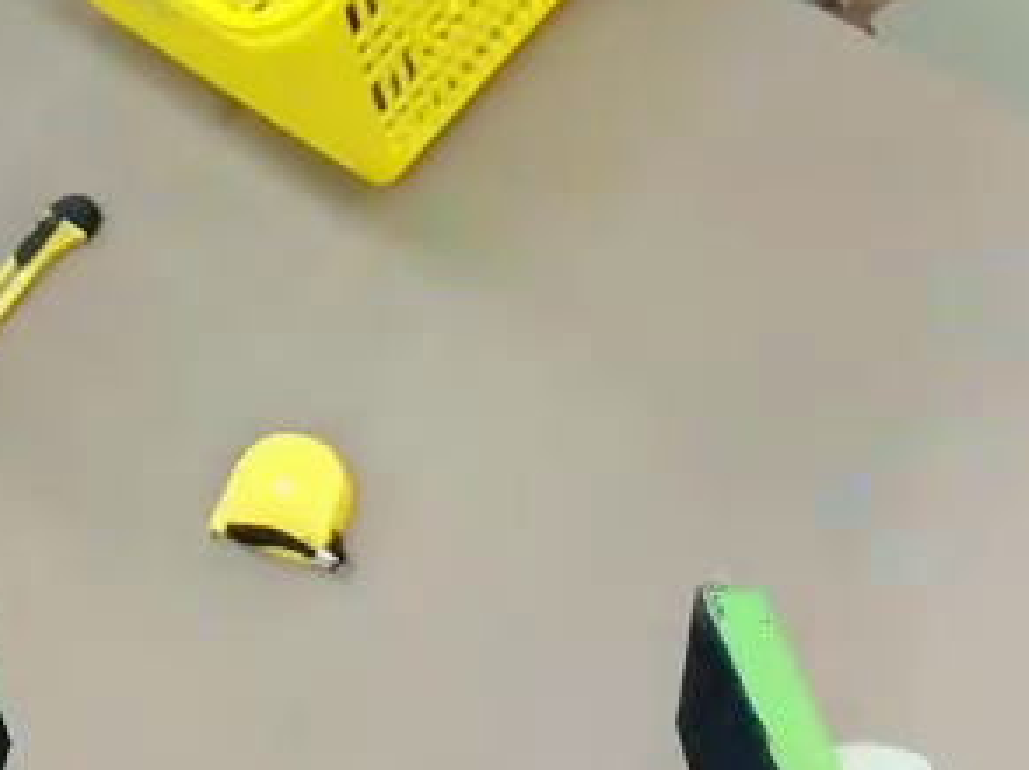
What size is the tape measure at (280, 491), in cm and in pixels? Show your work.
True size: about 6.1 cm
Edge pixels: (231, 476), (351, 514)
Apparent size = sqrt((351 - 231)^2 + (514 - 476)^2) = 126 px
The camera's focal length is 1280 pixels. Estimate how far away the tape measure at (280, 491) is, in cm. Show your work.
Depth = focal length * true size / apparent size = 1280 * 6.1 / 126 = 62.0 cm
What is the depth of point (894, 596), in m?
0.505
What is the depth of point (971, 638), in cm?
48.4
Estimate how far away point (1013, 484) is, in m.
0.512
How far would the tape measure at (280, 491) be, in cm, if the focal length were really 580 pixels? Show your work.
Depth = focal length * true size / apparent size = 580 * 6.1 / 126 = 28.1 cm
